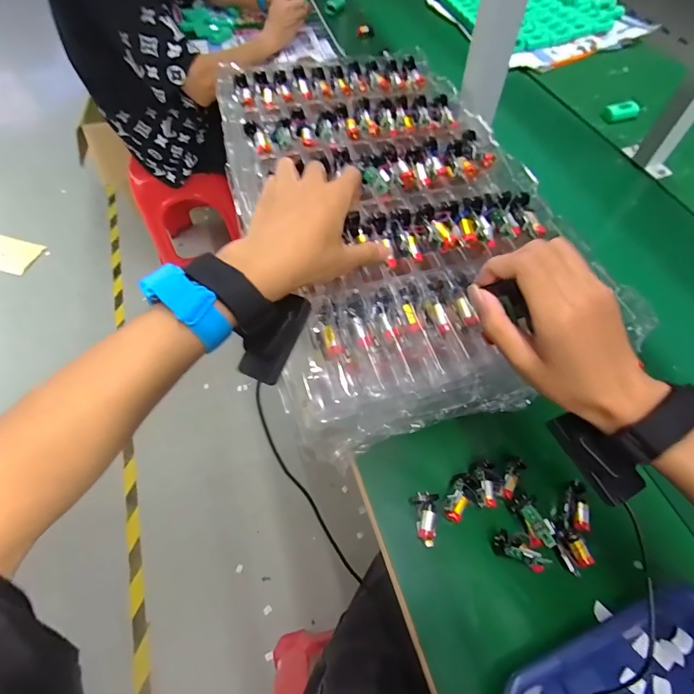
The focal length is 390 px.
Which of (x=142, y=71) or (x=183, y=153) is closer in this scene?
(x=142, y=71)

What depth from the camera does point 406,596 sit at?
418 mm

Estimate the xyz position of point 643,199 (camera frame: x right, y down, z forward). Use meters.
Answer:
(0.578, -0.289, 0.762)

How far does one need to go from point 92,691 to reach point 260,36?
84.54 inches

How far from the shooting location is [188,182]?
45.78 inches

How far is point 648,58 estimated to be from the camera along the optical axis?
97.3cm

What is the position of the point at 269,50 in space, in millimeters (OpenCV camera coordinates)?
(-202, -774, 1018)

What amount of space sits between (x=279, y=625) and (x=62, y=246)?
169.8 centimetres

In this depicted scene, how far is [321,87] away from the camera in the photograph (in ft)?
1.80

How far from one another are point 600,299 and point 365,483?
0.32 meters

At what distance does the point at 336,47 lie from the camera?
1066 millimetres

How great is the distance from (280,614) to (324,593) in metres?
0.12

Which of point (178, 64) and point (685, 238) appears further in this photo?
point (178, 64)

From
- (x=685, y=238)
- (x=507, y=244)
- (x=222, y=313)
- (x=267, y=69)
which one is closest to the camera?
(x=222, y=313)

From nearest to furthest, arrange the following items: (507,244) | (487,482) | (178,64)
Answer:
(507,244), (487,482), (178,64)

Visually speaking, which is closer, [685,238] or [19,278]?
[685,238]

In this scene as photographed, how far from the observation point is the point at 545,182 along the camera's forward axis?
2.943 ft

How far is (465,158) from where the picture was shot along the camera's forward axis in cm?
46.1

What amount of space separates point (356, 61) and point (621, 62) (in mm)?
844

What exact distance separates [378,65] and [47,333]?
1.73 meters

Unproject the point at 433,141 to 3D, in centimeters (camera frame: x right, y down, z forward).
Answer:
(10.4, -24.8, 47.0)

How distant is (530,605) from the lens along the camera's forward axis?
0.41 m

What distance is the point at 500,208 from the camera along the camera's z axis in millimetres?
413
